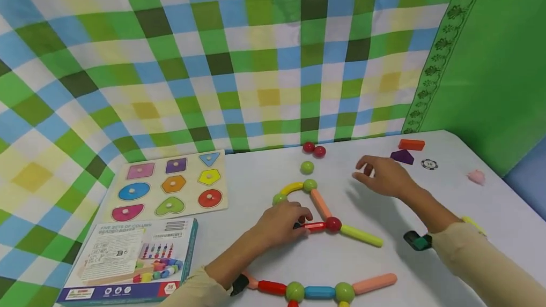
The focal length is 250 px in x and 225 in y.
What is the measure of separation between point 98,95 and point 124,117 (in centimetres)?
7.9

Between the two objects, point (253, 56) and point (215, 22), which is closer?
point (215, 22)

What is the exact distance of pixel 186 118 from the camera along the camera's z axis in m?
0.664

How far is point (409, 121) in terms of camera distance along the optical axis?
0.739 metres

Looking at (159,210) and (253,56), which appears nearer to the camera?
(253,56)

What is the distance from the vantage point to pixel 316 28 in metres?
0.504

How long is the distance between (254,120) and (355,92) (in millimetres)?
272

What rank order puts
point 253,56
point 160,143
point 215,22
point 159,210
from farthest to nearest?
point 160,143, point 159,210, point 253,56, point 215,22

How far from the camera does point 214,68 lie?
0.563 metres

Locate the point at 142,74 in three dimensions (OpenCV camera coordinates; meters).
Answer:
(-0.292, -0.197, 0.560)

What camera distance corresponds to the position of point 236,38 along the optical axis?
50.3 cm

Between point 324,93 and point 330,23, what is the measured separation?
0.586 ft

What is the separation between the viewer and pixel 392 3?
0.495 metres

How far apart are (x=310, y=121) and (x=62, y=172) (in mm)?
605

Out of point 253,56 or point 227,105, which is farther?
point 227,105

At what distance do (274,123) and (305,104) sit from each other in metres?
0.102

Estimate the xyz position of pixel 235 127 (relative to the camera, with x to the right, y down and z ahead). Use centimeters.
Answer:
(-10.5, -8.2, 69.8)

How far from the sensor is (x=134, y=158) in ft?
2.410

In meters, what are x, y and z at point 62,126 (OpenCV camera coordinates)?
(-0.461, -0.067, 0.551)

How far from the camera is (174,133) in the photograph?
2.298 ft

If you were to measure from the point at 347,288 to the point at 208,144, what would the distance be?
0.527 m

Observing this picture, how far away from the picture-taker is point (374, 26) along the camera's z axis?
522mm

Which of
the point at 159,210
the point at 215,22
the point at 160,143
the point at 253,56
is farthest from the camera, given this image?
the point at 160,143
